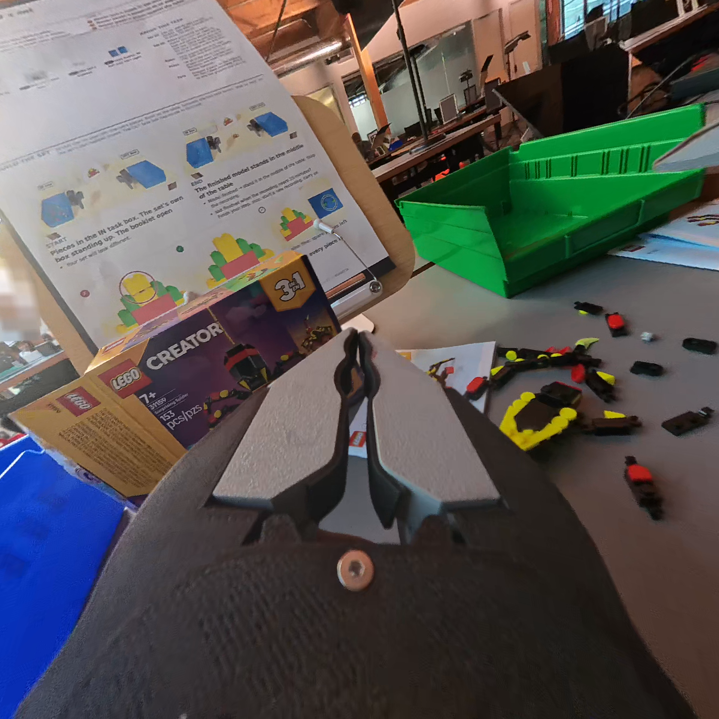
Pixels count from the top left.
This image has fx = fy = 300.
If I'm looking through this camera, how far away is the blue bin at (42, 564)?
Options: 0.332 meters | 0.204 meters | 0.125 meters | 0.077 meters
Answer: 0.204 meters
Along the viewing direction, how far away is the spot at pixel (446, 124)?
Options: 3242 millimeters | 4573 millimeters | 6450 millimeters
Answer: 4573 millimeters
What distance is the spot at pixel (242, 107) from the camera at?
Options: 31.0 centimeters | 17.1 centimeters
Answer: 31.0 centimeters
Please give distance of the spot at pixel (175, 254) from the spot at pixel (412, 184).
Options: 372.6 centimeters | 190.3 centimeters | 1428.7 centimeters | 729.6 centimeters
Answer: 190.3 centimeters
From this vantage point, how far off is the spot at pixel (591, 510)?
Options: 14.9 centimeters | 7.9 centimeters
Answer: 14.9 centimeters
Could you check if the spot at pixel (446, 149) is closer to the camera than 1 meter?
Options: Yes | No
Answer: No
